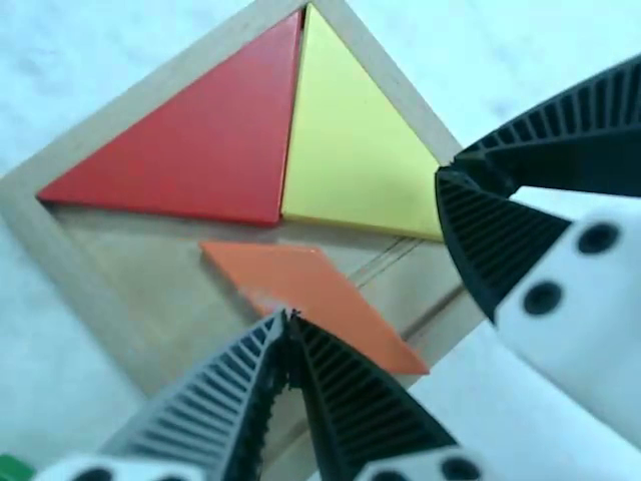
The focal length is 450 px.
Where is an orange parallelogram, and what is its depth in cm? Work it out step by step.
Pixel: (309, 295)
Endpoints: (203, 243), (393, 328)
Size in pixels = sqrt((393 - 203)^2 + (328 - 243)^2) = 208 px
Physical size ≈ 6.5 cm
Distance = focal length * physical size / size in pixels = 450 * 6.5 / 208 = 14.1 cm
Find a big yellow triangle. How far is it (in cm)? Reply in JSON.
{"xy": [352, 149], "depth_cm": 14.4}
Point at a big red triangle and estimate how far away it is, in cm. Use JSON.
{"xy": [189, 149], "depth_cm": 13.9}
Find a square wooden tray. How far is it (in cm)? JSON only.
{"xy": [150, 95], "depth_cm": 13.8}
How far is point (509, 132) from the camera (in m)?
0.113
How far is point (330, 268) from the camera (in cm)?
14.1
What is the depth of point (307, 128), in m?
0.143
